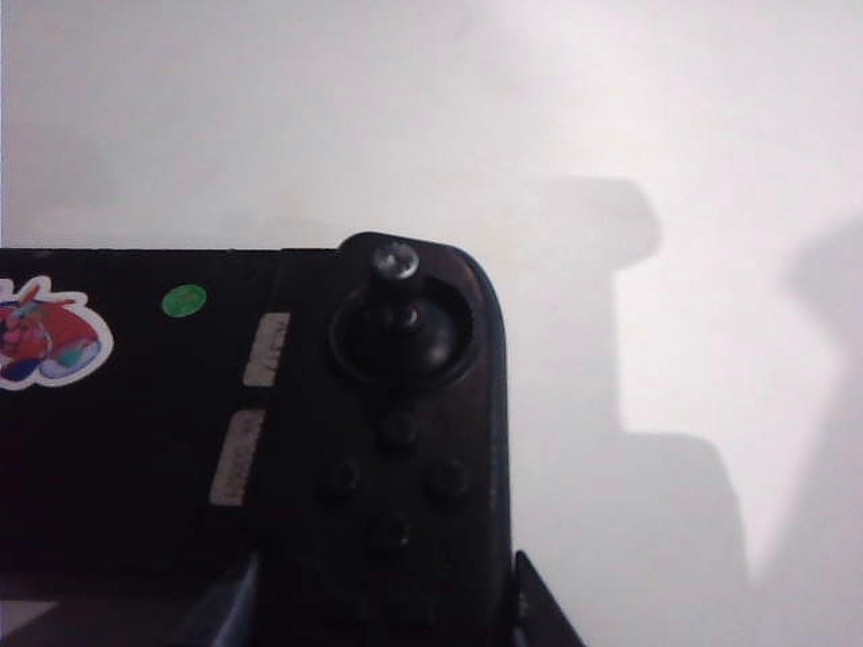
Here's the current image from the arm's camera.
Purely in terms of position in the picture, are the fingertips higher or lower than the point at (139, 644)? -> Higher.
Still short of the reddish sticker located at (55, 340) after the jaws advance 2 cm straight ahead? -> Yes.
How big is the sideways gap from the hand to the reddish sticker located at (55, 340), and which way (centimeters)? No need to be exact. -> Left: 8 cm.
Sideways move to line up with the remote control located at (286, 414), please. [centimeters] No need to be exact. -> Left: 2 cm.
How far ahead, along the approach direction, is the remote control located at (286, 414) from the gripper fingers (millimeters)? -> 23 mm.
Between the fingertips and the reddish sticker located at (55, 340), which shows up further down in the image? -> The fingertips.
